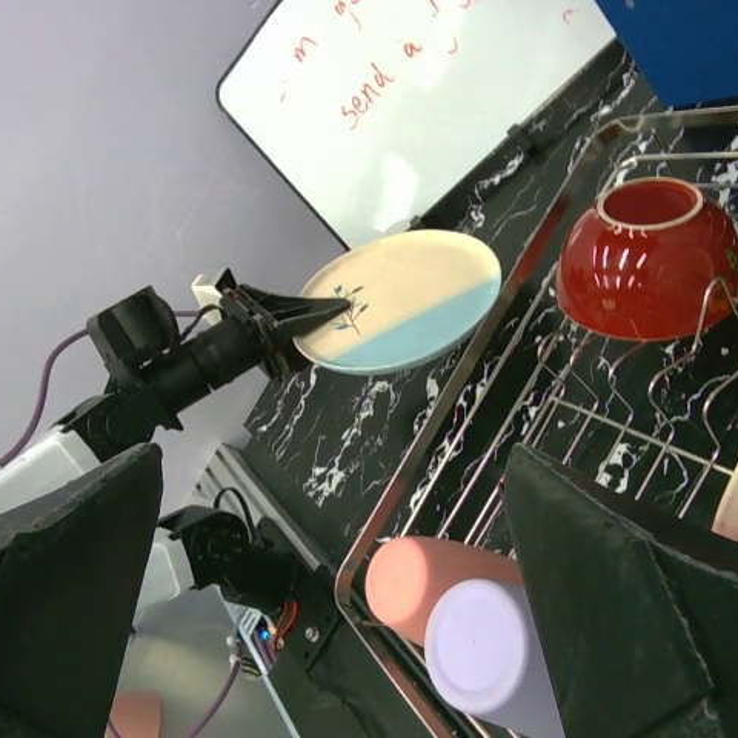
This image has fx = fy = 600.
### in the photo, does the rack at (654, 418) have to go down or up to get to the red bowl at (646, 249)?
Up

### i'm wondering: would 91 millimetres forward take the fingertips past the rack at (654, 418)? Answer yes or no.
No

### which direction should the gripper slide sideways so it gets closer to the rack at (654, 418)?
Right

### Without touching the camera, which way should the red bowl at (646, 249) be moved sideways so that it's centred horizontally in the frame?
Left

